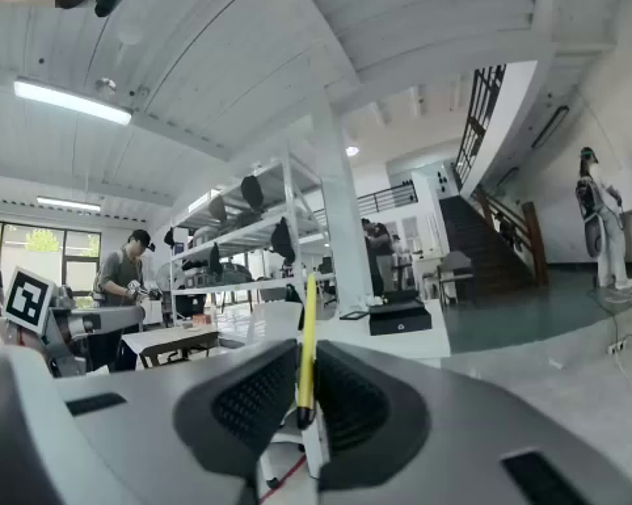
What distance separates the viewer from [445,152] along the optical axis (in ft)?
16.65

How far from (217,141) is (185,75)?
39.46 inches

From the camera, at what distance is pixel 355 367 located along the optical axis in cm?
7.7

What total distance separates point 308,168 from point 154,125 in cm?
184.1

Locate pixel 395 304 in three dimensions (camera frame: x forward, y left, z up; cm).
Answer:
(91.0, -38.4, -25.7)

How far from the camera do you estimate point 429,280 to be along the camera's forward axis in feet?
9.76

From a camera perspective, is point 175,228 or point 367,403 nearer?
point 367,403

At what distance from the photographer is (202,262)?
1980mm

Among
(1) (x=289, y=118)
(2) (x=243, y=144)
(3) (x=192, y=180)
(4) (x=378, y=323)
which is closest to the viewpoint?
(4) (x=378, y=323)

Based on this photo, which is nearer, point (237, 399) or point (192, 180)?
point (237, 399)

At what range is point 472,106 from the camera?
114.65 inches

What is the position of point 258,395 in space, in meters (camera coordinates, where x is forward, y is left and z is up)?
(0.075, 0.025, -0.063)

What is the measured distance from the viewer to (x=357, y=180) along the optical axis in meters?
6.51

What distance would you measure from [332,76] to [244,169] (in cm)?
166.8

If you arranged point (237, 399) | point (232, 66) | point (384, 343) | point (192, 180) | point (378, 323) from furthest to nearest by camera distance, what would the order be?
point (192, 180)
point (232, 66)
point (378, 323)
point (384, 343)
point (237, 399)

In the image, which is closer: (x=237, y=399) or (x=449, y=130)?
(x=237, y=399)

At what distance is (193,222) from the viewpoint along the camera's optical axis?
6.670 feet

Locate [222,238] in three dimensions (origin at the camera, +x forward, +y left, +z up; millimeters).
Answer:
(1541, 782, 115)

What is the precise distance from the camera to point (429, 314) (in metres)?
0.68

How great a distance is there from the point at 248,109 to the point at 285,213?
1.55m

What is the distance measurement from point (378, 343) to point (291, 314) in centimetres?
55.7

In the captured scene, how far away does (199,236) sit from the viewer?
1.90 meters

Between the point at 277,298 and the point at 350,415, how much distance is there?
224.6cm
